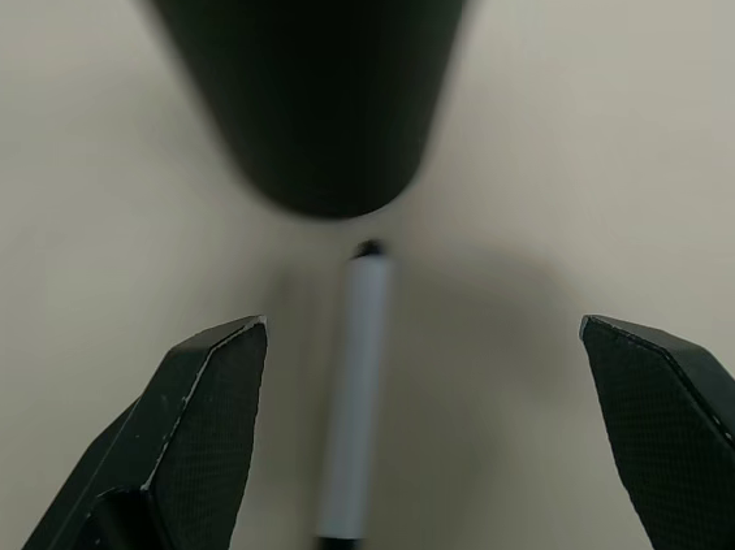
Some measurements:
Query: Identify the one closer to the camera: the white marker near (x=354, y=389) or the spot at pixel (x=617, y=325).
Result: spot at pixel (x=617, y=325)
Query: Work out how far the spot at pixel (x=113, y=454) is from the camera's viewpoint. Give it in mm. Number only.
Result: 60
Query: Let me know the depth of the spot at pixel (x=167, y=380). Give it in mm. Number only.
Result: 69
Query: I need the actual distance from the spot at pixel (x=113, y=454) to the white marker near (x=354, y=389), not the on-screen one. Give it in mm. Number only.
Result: 62
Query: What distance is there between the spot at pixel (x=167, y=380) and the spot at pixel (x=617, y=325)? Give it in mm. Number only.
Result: 73
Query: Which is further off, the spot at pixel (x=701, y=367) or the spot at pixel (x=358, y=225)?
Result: spot at pixel (x=358, y=225)
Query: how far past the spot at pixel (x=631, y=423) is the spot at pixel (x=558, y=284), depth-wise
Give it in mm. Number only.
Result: 48
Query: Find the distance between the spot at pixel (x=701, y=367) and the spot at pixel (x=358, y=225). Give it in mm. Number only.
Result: 88
